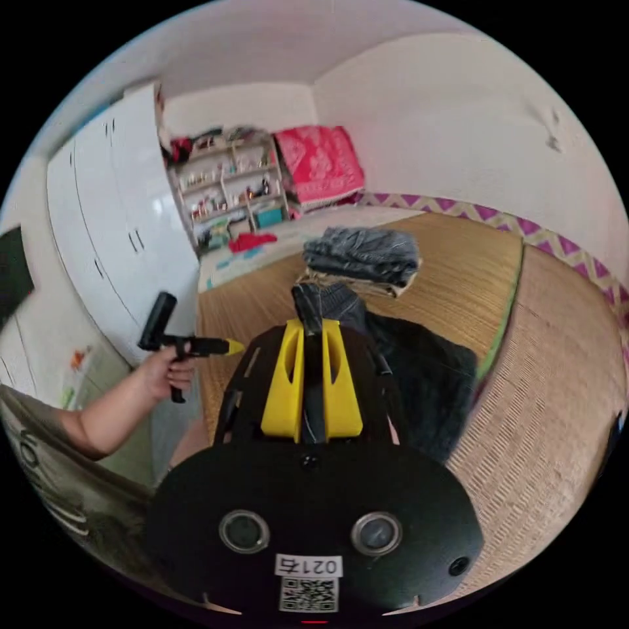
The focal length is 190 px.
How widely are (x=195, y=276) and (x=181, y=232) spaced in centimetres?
52.2

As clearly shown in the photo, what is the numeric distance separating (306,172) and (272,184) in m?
0.509

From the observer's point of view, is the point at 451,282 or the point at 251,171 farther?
the point at 251,171

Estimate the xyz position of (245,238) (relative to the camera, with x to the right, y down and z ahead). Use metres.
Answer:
(-0.727, -0.847, 1.689)

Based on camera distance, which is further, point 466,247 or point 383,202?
point 383,202

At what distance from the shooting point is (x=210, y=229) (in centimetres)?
213.9

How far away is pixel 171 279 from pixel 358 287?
6.771ft

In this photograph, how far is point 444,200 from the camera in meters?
1.466

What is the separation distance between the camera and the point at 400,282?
59.3 cm

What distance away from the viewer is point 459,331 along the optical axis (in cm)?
48.7

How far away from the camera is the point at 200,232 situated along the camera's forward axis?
2.094m

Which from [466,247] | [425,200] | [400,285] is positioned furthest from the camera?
[425,200]

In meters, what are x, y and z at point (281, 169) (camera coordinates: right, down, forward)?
(-0.494, -2.071, 2.004)

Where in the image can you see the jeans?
(419,373)

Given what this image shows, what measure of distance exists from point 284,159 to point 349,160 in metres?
0.908

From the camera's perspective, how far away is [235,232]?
2.224 metres

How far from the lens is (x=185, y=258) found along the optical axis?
66.70 inches

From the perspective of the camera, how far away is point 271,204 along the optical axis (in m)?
2.349
